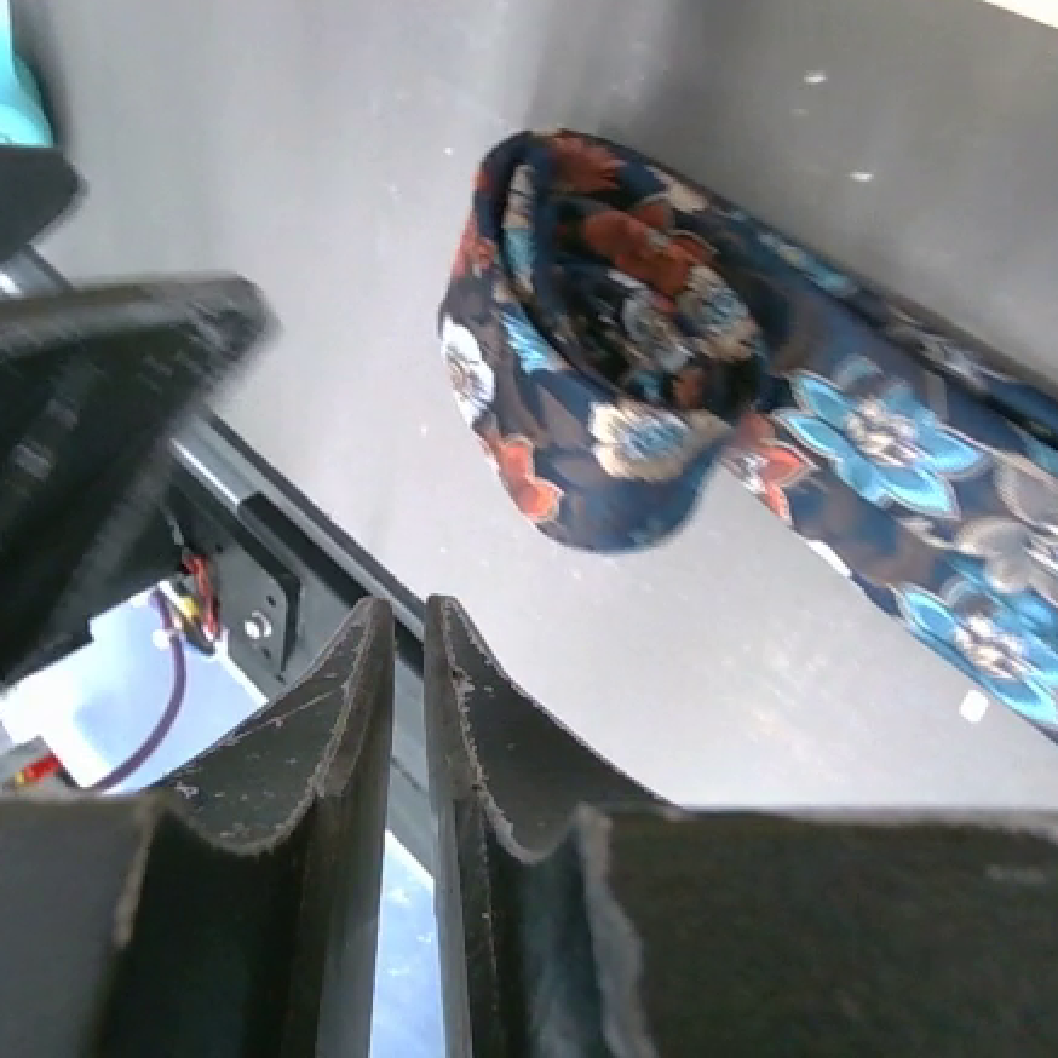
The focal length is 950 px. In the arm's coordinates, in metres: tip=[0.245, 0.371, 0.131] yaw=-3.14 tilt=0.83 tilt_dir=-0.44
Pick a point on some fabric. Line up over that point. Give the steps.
Fabric: pixel (642, 337)
Spot straight below the gripper: (618, 480)
Error right in the image: about -0.023 m (measured parallel to the ground, though from here the point appears right of the landing spot)
Error up in the image: about 0.011 m
Image right, in the arm's axes = (cos(yaw), sin(yaw)) = (cos(-3.14), sin(-3.14)) = (-1.000, -0.002)
Image up, in the arm's axes = (-sin(yaw), cos(yaw)) = (0.002, -1.000)
Move = error right * image right + error up * image up = -0.023 * (-1.000, -0.002) + 0.011 * (0.002, -1.000) = (0.023, -0.011) m
New position = tip + move = (0.245, 0.371) + (0.023, -0.011) = (0.268, 0.360) m
Length of the move = sqrt(0.023^2 + (-0.011)^2) = 0.025 m
Already lined up (within 0.02 m)? 0.025 >= 0.02, so no
